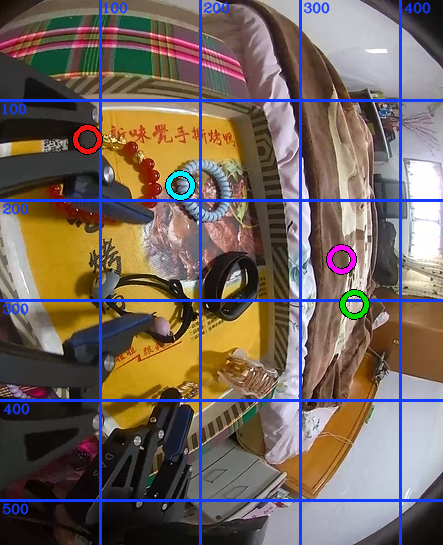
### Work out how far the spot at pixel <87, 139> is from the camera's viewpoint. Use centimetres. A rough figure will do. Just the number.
6

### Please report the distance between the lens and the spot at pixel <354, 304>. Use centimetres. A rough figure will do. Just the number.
96

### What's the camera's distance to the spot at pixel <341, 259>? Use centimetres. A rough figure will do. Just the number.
60

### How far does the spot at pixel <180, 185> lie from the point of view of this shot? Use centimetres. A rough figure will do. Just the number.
15

